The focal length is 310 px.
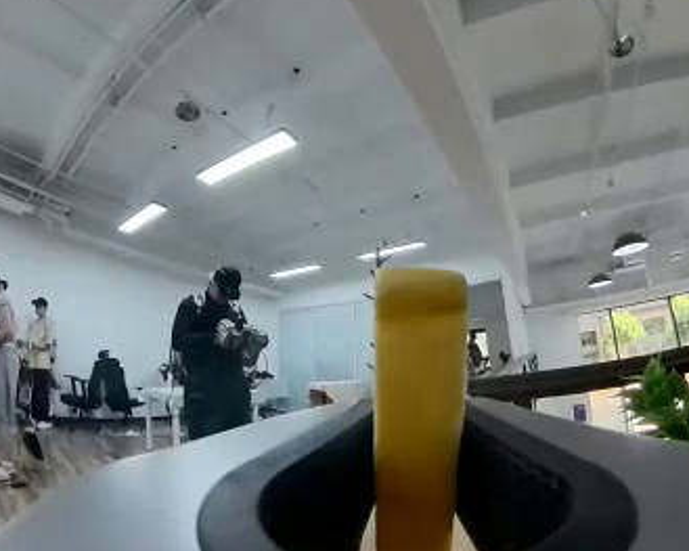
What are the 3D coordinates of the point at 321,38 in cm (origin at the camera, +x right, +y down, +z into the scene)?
(-28.2, -207.0, 239.9)

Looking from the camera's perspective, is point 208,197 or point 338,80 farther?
point 208,197

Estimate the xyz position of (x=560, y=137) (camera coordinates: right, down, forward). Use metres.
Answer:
(2.884, -1.887, 3.418)

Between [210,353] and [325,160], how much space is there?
3.06 meters

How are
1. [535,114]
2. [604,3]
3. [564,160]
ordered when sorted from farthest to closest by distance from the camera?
[564,160], [535,114], [604,3]

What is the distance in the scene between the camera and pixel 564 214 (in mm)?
4887

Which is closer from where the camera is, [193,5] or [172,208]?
[193,5]

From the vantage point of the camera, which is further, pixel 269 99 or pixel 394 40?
pixel 269 99

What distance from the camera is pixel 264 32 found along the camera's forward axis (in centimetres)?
232.1

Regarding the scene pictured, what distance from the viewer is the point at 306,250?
7.41m

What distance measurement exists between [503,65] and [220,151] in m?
3.56

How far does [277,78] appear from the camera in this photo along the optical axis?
2.85 meters

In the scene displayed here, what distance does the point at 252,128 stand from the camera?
140.28 inches

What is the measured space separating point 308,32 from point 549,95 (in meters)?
2.70

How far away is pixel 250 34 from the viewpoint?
233.4cm

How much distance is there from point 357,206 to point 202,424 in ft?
14.14

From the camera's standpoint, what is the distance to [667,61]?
1.92 metres

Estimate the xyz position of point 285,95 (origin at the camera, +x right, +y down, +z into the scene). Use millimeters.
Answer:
(-675, -1876, 3077)

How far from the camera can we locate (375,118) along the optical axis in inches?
134.15

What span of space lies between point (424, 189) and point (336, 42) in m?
2.95

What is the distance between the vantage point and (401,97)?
10.066 ft

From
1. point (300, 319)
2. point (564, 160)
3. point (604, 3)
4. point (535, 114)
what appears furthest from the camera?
point (300, 319)

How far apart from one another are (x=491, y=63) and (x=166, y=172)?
4.47 metres
